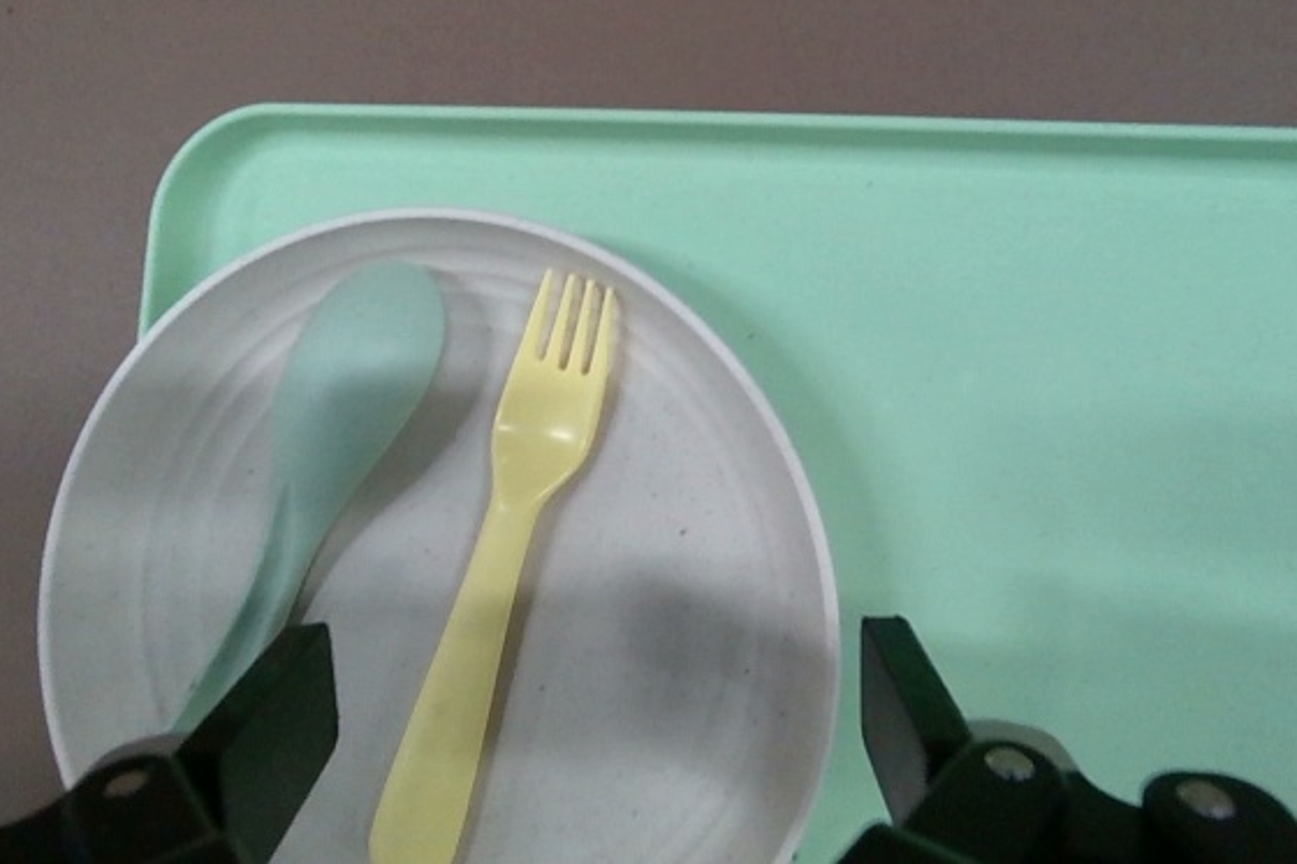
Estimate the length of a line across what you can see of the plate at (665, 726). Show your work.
Real size ≈ 18.7 cm
Edge pixels: (49, 536), (823, 536)
Size in pixels = 823 - 49 = 774 px
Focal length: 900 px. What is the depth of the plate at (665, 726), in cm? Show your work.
Distance = focal length * real size / size in pixels = 900 * 18.7 / 774 = 21.7 cm
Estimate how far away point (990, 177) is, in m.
0.222
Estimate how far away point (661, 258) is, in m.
0.233
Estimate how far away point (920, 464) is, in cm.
21.8
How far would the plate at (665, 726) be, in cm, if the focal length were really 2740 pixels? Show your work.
Distance = focal length * real size / size in pixels = 2740 * 18.7 / 774 = 66.2 cm
